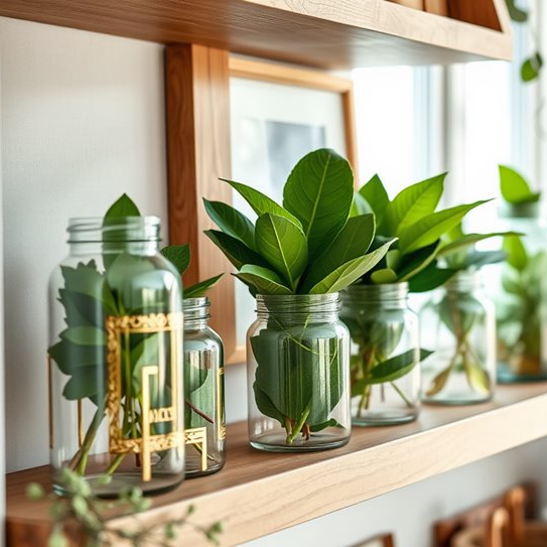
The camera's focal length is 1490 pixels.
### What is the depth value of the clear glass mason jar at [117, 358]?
120.9 centimetres

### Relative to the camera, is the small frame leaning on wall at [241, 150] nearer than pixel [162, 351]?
no

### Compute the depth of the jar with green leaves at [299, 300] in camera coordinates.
133.5 centimetres

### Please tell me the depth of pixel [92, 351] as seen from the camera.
120.6 centimetres

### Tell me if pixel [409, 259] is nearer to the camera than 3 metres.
yes

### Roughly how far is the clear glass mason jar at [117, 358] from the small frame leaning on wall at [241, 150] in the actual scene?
38.1 centimetres

